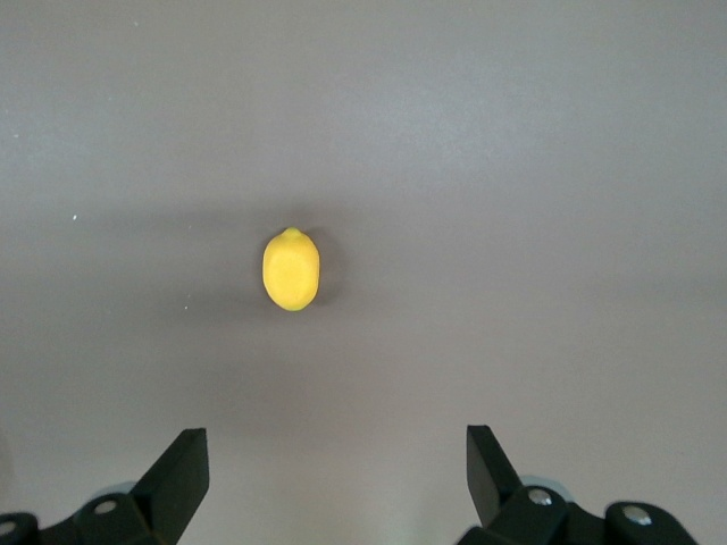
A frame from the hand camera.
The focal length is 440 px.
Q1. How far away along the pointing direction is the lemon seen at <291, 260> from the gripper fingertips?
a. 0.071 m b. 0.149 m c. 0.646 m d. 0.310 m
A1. d

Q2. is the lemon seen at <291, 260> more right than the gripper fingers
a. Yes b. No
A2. b

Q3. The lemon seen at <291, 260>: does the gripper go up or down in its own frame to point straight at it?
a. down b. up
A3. b

